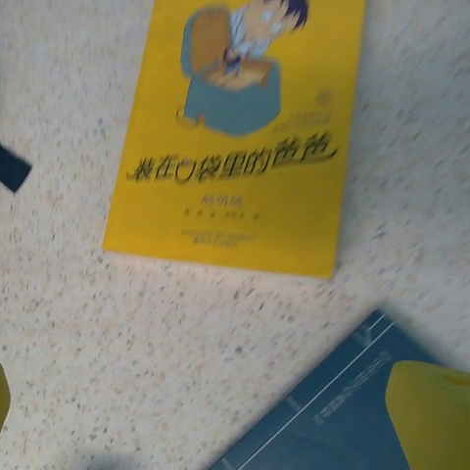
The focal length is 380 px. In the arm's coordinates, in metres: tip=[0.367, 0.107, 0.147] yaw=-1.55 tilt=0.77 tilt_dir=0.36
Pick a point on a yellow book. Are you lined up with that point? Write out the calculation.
Yellow book: pixel (248, 137)
Going straight down, the gripper lands at: (268, 355)
Offset right in the picture ~ -0.001 m
Offset up in the picture ~ 0.125 m
Picture right, in the arm's axes = (cos(yaw), sin(yaw)) = (cos(-1.55), sin(-1.55)) = (0.021, -1.000)
Picture up, in the arm's axes = (-sin(yaw), cos(yaw)) = (1.000, 0.021)
Move = offset right * picture right + offset up * picture up = -0.001 * (0.021, -1.000) + 0.125 * (1.000, 0.021) = (0.125, 0.004) m
Target = tip + move = (0.367, 0.107) + (0.125, 0.004) = (0.492, 0.111) m
Length of the move = sqrt(0.125**2 + 0.004**2) = 0.125 m
Lined up (within 0.02 m)? 0.125 >= 0.02, so no
